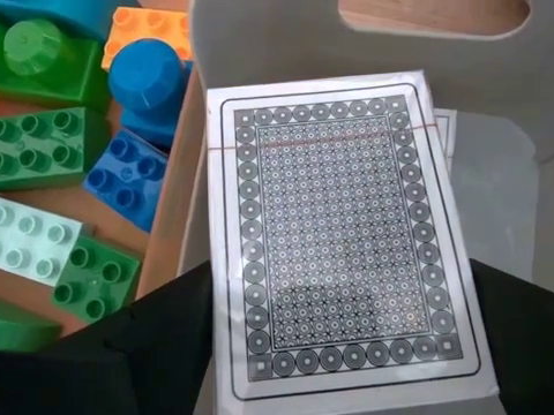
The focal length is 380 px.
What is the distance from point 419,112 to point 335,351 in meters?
0.071

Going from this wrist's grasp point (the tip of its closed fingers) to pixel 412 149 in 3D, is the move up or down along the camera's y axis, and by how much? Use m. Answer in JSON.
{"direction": "up", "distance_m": 0.036}

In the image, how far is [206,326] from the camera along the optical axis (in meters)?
0.089

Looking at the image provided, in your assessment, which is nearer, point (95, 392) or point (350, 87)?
point (95, 392)

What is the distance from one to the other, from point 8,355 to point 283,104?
0.090 m

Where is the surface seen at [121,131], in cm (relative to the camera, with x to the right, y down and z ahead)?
(-6.9, -3.4, 17.2)

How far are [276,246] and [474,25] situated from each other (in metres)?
0.156

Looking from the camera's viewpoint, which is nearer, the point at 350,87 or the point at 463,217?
the point at 350,87

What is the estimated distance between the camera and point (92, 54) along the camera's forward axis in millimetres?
180

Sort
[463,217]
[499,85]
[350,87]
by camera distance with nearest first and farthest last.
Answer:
[350,87] < [499,85] < [463,217]

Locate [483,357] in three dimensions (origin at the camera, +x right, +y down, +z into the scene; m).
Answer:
(0.049, 0.036, 0.084)

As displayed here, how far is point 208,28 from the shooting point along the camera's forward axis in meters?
0.111

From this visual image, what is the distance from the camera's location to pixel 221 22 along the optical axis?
0.114m

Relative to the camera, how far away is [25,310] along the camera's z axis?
18.8 centimetres

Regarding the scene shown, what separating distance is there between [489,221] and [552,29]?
79 mm

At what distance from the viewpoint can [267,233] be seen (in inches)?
3.91

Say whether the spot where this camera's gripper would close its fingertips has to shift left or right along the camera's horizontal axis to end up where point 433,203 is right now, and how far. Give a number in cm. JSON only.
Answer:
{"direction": "right", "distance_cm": 2.5}

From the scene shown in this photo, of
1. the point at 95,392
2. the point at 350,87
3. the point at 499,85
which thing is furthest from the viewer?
the point at 499,85

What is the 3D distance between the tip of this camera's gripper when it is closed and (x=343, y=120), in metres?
0.045

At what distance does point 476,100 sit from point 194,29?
0.110 meters

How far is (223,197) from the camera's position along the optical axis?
0.339ft

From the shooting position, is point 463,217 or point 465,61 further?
point 463,217

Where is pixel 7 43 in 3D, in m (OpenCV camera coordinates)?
(-0.116, -0.071, 0.169)

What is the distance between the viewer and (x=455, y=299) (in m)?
0.089

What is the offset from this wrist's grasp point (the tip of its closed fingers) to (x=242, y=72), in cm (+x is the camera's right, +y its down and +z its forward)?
(-2.9, -6.6, 2.3)

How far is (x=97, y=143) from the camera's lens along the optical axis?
0.185 meters

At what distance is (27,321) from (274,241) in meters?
0.144
